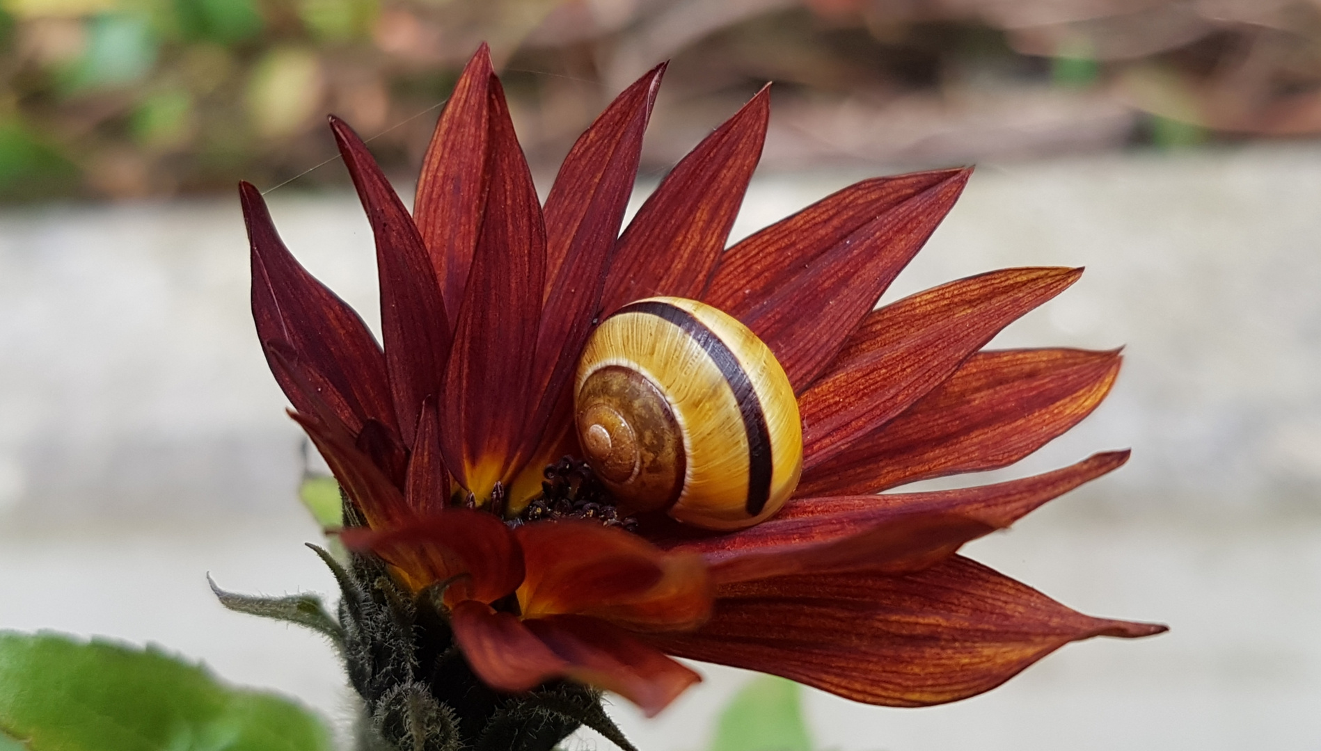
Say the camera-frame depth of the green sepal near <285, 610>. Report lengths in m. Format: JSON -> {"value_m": 0.131}
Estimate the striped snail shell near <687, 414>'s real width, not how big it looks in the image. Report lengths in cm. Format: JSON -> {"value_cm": 2.1}
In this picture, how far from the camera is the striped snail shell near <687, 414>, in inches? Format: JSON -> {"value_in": 5.1}
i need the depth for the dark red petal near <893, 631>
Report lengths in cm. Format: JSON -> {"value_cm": 12.8}
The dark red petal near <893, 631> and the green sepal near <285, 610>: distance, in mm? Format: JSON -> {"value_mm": 50}
